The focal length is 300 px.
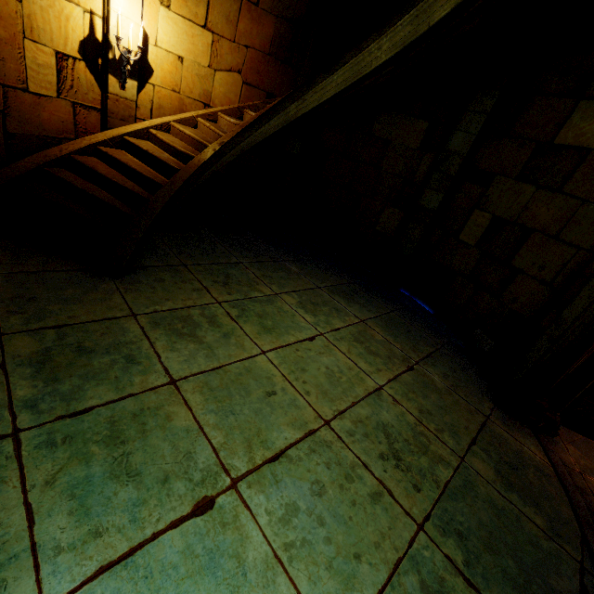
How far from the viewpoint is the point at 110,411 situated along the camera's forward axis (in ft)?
8.00

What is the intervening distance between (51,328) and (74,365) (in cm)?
59

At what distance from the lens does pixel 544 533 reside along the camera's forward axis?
279 cm

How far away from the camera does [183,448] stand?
2375mm

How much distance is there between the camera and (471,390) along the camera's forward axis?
448cm

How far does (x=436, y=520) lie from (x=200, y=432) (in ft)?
7.08

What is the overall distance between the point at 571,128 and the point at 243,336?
19.3 ft

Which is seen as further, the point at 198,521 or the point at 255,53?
the point at 255,53

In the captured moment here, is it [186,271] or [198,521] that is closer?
[198,521]

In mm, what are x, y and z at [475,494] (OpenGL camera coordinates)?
(1752, -1934, -2912)

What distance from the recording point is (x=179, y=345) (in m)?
3.32

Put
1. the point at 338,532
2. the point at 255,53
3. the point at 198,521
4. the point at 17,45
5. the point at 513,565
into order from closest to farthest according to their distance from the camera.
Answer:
1. the point at 198,521
2. the point at 338,532
3. the point at 513,565
4. the point at 17,45
5. the point at 255,53

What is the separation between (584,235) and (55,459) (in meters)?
6.49

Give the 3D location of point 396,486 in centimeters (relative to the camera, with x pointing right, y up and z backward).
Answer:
(91, -173, -270)

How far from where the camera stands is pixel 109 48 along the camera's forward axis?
4.84 m

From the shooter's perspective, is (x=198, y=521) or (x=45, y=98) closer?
(x=198, y=521)

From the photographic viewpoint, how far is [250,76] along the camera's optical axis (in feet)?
20.6

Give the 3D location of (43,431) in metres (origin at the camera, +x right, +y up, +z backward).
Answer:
(-1.84, -0.97, -2.16)

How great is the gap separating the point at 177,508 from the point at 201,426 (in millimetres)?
642

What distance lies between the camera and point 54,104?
475 cm

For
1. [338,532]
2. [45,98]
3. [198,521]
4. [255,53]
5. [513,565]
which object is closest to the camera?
[198,521]

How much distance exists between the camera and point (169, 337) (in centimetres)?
338

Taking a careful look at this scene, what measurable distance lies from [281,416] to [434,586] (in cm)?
166
